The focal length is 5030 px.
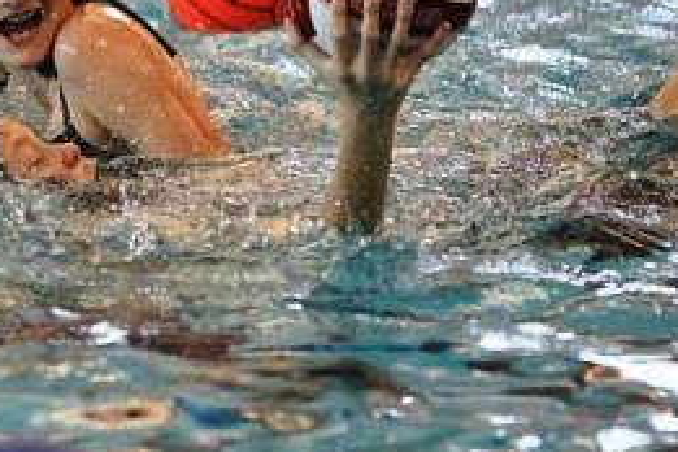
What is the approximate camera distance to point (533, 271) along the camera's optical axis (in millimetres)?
10268

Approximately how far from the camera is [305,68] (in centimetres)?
1402

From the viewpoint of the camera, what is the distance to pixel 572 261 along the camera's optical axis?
10401 mm

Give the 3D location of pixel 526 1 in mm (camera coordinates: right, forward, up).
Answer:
(571, 15363, 686)

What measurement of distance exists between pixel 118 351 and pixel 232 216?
1.36 metres

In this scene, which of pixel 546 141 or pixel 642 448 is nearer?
pixel 642 448

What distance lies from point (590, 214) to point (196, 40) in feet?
12.2

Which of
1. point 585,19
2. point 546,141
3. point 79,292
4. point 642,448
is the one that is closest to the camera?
point 642,448

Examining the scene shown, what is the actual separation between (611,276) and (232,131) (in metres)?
2.39

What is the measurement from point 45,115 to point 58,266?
5.59 ft

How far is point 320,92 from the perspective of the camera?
13.5m

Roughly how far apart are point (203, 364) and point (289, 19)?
0.79 m

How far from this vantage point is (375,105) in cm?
893

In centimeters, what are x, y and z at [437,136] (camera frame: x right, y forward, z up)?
(24, 1227, 22)

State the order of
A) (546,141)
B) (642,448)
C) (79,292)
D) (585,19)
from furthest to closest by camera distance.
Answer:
(585,19), (546,141), (79,292), (642,448)

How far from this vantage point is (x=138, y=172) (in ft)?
35.1

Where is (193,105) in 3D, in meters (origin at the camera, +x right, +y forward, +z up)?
(-0.32, 10.98, 0.26)

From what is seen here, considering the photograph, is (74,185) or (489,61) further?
(489,61)

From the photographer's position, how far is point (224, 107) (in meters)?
13.0

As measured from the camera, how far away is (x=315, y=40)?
30.8 feet

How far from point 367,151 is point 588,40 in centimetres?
549

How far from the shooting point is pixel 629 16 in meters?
15.1

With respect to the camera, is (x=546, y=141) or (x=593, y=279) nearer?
(x=593, y=279)
